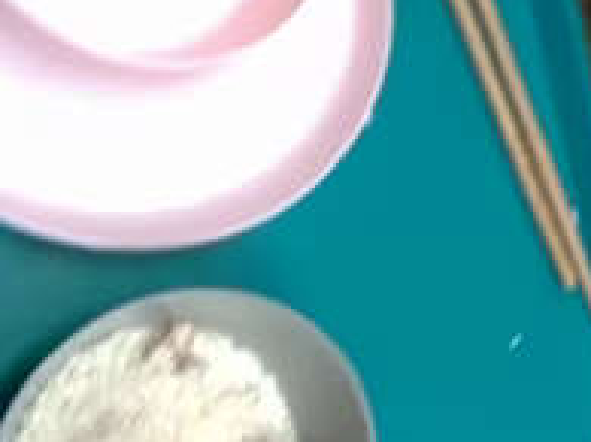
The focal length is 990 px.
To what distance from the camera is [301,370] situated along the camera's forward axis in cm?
35.4

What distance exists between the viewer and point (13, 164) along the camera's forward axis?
1.134ft

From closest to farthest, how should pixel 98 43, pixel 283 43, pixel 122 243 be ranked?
pixel 98 43, pixel 122 243, pixel 283 43

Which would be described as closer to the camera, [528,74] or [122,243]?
[122,243]

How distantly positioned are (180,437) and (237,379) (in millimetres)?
27

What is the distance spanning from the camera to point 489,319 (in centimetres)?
41.5

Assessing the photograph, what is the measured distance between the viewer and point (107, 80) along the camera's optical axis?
1.180 ft

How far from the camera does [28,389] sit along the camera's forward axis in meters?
0.33

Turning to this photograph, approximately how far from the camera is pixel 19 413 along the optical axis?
1.092 feet

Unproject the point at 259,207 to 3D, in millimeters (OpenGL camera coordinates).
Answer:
(-11, 5, -361)

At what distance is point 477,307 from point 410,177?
63mm

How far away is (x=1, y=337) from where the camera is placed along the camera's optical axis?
0.35 meters

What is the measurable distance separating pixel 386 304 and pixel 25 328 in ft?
0.43

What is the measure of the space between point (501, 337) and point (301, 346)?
0.11 meters

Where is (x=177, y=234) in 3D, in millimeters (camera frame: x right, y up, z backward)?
(-38, -5, -353)

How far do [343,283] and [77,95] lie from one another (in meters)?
0.12

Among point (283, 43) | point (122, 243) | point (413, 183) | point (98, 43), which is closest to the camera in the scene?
point (98, 43)

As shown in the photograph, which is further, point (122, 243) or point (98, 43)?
point (122, 243)

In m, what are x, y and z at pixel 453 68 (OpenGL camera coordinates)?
(0.067, 0.065, -0.417)

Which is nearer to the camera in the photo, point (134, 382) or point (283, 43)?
point (134, 382)

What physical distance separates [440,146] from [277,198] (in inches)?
3.35

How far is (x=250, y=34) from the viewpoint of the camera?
13.34 inches

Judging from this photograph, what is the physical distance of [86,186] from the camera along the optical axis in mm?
354
